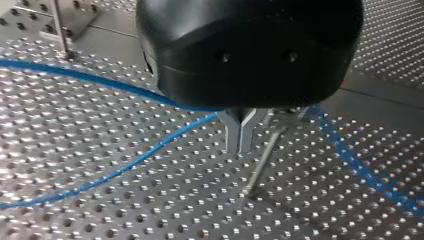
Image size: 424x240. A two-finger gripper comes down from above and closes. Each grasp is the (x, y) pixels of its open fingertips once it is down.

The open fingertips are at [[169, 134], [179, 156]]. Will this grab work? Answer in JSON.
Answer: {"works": true}

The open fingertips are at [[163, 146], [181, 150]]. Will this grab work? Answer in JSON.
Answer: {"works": false, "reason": "too_narrow"}

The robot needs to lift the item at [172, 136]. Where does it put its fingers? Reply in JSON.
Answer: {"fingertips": [[153, 141], [191, 154]]}

